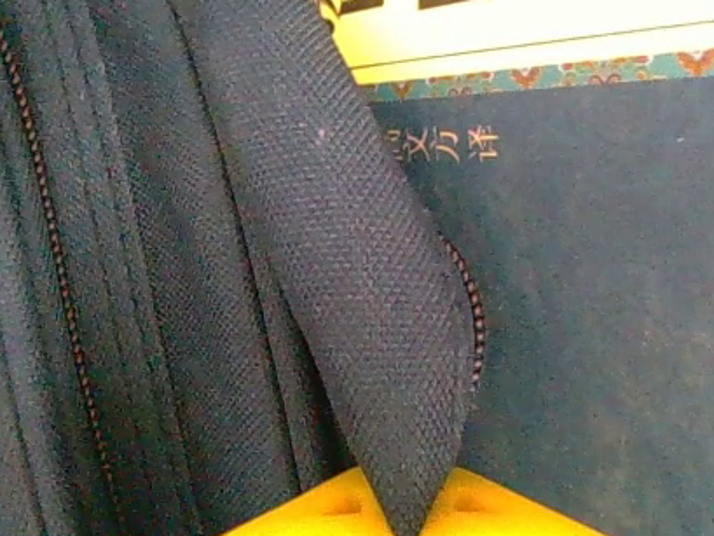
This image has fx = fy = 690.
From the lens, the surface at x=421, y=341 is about 0.075m away.
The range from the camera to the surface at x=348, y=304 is 0.077m.
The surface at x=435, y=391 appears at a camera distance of 0.076m.
